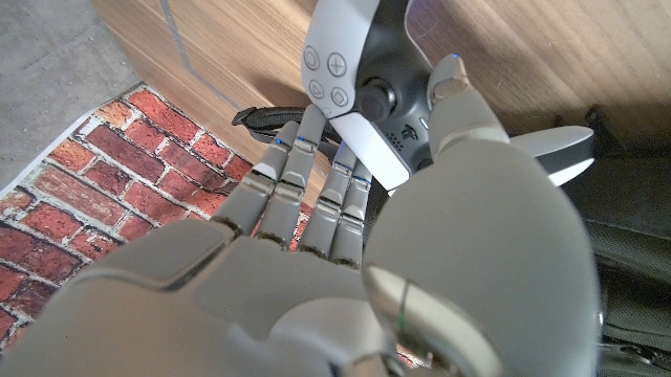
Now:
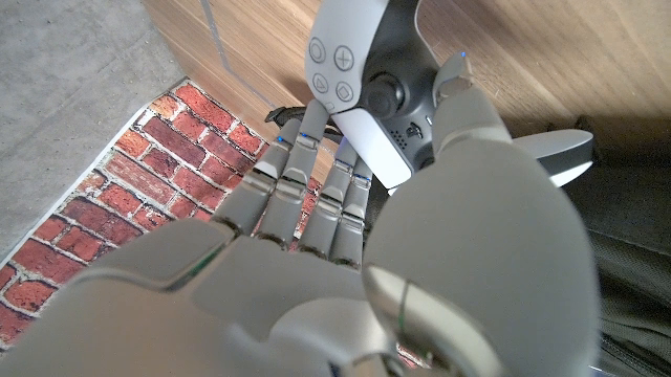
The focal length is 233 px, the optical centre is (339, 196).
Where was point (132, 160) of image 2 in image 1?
[71, 175]
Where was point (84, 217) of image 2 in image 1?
[1, 245]
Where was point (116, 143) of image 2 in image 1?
[50, 156]
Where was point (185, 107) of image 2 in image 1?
[140, 115]
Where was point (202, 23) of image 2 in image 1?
[158, 15]
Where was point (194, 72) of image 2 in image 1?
[152, 77]
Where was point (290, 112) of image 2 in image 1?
[262, 113]
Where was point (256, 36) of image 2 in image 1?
[221, 28]
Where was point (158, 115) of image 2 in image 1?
[107, 124]
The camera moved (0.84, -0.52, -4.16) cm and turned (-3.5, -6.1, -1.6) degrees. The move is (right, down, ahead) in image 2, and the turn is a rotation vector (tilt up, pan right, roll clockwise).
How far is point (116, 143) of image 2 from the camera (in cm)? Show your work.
Match in image 1: (50, 156)
Lens distortion: small
With the camera's turn undone = (50, 156) rotated by (3.5, 6.1, 1.6) degrees = (104, 140)
Parallax in x = 104 - 116 = -12 px
Pixels from centre = 104 - 339 = -235 px
Depth = (focal length · move right - pixels from centre · move ahead) / parallax = (233 · 0.84 - (-235) · (-4.16)) / (-12) = (195.72 - 977.6) / (-12) = -781.88 / (-12) = 65.2 cm
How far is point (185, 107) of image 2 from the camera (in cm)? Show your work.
Match in image 1: (140, 115)
Lens distortion: small
With the camera's turn undone = (140, 115) rotated by (3.5, 6.1, 1.6) degrees = (178, 101)
Parallax in x = 178 - 185 = -7 px, too small to triangulate
Depth ≈ 71.9 cm
